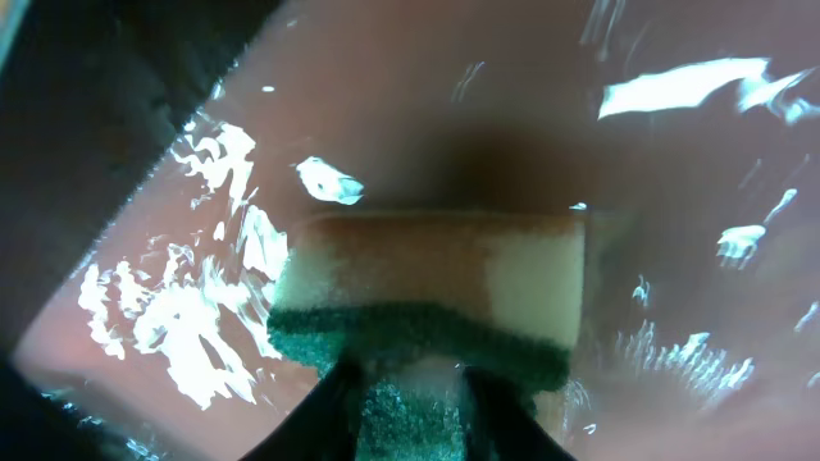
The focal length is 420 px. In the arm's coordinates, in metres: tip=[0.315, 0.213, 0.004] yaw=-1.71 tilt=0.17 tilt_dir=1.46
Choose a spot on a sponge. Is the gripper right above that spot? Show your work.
Sponge: pixel (429, 301)
Going straight down, the gripper lands at: (407, 378)
Error right in the image ≈ 0.005 m
Error up in the image ≈ 0.026 m
Image right, in the arm's axes = (cos(yaw), sin(yaw)) = (cos(-1.71), sin(-1.71)) = (-0.139, -0.990)
Image up, in the arm's axes = (-sin(yaw), cos(yaw)) = (0.990, -0.139)
Move = error right * image right + error up * image up = 0.005 * (-0.139, -0.990) + 0.026 * (0.990, -0.139) = (0.025, -0.009) m
Target = tip + move = (0.315, 0.213) + (0.025, -0.009) = (0.340, 0.204) m
Distance to move = sqrt(0.025^2 + (-0.009)^2) = 0.027 m
Lined up (within 0.02 m)? 0.027 >= 0.02, so no
